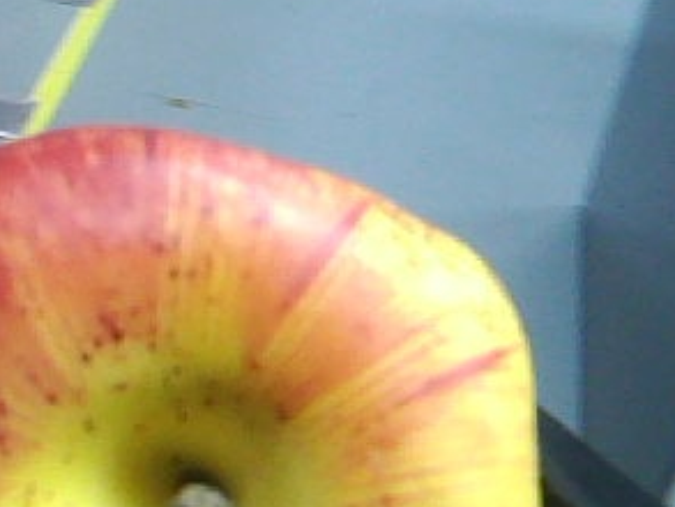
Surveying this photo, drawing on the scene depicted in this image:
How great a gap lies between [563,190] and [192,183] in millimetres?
1940

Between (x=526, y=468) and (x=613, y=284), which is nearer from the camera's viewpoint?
(x=526, y=468)

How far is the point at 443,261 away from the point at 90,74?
6.906 feet

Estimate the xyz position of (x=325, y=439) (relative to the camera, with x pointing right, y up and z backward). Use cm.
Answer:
(-0.1, -1.5, -9.5)

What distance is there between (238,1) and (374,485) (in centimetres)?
231.2

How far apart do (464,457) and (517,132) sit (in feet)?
6.680

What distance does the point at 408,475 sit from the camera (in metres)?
0.095

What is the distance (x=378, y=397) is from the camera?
0.096m

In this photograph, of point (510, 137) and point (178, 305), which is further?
point (510, 137)

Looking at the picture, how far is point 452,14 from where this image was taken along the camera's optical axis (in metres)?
2.345

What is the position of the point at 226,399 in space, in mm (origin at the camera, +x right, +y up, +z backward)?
(-9, -12, -94)

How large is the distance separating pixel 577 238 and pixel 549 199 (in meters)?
0.096

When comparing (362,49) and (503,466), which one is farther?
(362,49)

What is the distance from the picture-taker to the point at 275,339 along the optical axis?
96 mm

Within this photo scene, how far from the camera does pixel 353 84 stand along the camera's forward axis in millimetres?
2162

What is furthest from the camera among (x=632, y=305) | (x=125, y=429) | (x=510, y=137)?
(x=510, y=137)

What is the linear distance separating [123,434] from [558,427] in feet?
0.145

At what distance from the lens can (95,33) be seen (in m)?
2.220

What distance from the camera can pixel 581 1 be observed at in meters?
2.418

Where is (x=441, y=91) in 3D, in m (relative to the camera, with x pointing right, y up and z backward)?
(0.192, 0.305, -2.165)

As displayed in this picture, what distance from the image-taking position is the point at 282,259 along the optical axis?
3.82 inches

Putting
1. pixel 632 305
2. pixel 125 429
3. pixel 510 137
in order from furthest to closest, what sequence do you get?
pixel 510 137
pixel 632 305
pixel 125 429

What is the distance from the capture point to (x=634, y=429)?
1.371 metres
